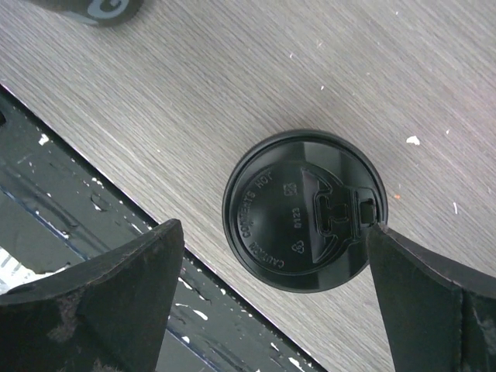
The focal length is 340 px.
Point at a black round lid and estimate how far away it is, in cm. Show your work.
Pixel: (304, 197)
Endpoints: (269, 283), (337, 136)
Size in the image = √((337 - 269)² + (283 - 136)²) = 162 px
Real size ≈ 8.4 cm
Depth = focal length × real size / size in the image = 340 × 8.4 / 162 = 17.6 cm
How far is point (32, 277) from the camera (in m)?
0.288
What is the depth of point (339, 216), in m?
0.169
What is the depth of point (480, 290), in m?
0.074
